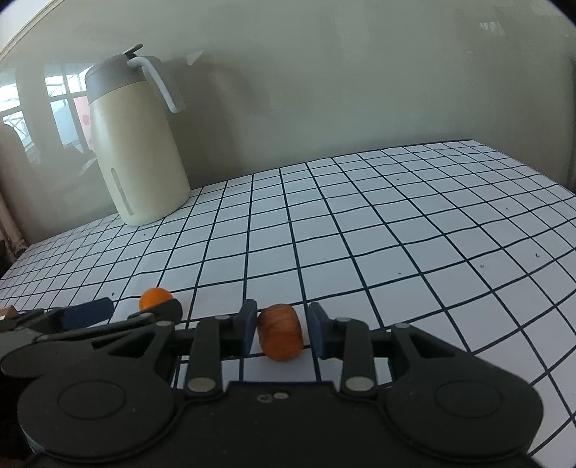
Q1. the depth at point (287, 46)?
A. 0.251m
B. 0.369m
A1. B.

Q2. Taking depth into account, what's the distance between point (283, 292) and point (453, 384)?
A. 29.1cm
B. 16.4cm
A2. B.

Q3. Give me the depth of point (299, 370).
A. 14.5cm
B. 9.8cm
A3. A.

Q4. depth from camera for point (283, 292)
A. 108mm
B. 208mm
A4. B.

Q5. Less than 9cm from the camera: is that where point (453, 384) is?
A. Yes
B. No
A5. A.

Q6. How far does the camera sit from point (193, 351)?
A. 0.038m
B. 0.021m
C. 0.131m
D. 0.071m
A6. D.

